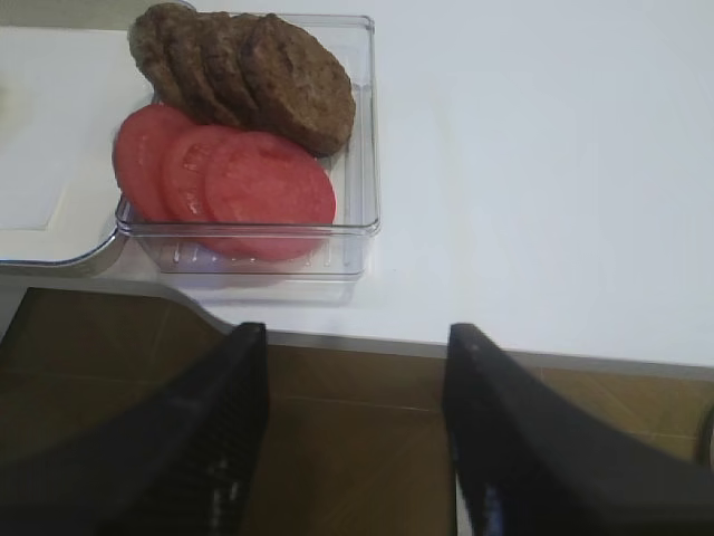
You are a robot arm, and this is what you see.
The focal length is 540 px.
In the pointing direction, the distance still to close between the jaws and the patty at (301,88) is 25.5 cm.
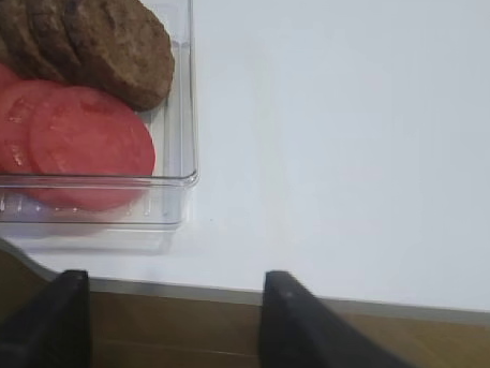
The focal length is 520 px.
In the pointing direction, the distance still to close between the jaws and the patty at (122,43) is 25.6 cm.
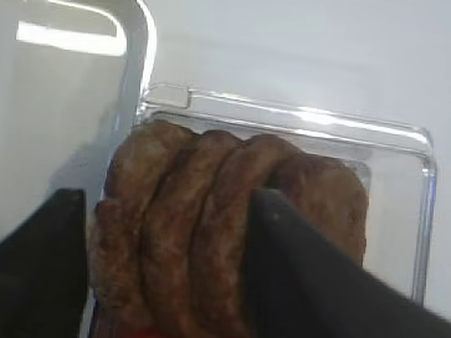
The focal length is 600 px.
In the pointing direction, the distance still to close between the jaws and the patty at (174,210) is 9.6 cm.
